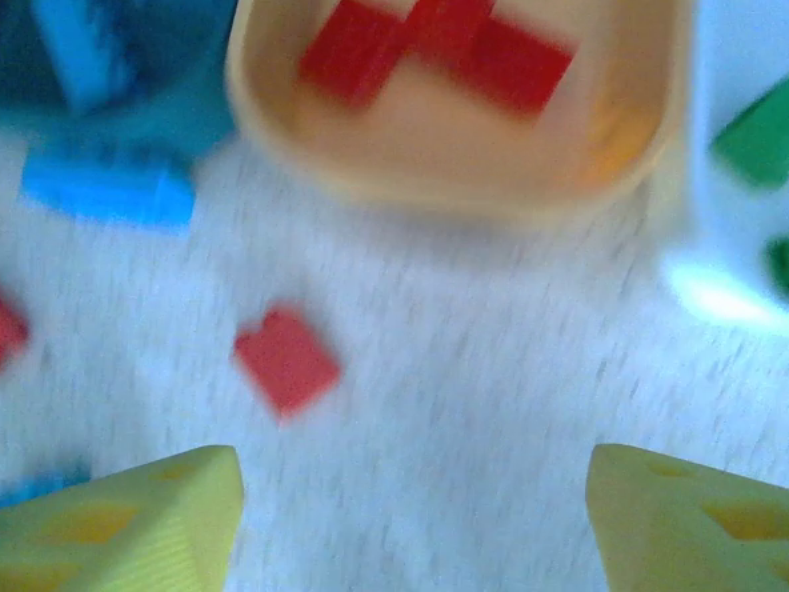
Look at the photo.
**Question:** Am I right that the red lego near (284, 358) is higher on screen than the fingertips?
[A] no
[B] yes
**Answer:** [B] yes

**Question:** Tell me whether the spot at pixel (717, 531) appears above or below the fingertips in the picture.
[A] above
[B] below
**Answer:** [B] below

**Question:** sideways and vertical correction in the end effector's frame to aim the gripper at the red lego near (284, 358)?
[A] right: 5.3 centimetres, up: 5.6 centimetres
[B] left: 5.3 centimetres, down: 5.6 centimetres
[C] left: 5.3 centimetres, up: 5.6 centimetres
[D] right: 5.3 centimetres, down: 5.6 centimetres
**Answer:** [B] left: 5.3 centimetres, down: 5.6 centimetres

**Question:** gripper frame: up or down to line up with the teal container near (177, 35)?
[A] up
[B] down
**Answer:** [A] up

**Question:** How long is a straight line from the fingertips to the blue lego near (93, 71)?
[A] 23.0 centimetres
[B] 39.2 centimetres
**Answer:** [A] 23.0 centimetres

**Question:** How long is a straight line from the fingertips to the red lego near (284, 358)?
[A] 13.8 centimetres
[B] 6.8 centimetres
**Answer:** [A] 13.8 centimetres

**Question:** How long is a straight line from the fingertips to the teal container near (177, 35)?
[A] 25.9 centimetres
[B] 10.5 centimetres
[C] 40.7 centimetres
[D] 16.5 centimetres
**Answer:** [A] 25.9 centimetres

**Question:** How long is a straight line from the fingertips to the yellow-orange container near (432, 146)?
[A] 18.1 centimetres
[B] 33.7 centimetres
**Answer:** [A] 18.1 centimetres

